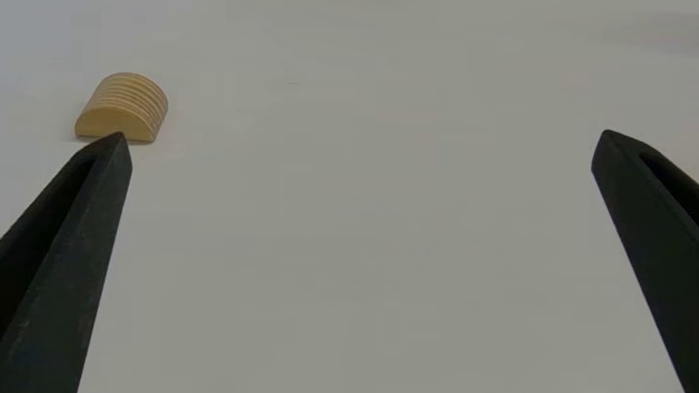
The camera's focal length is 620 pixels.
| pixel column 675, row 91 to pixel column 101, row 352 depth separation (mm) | 154 |
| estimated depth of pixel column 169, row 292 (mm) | 217 |
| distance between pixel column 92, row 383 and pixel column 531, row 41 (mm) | 312 |
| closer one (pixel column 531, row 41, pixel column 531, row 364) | pixel column 531, row 364 |
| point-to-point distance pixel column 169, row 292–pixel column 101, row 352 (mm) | 31 |
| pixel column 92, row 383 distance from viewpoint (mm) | 188 |
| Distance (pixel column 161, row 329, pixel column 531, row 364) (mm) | 124 |
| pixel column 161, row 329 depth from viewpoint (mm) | 205 |
